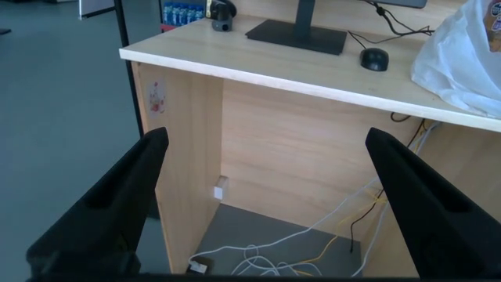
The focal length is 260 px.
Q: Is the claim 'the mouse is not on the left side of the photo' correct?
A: yes
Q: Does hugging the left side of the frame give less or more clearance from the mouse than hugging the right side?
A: more
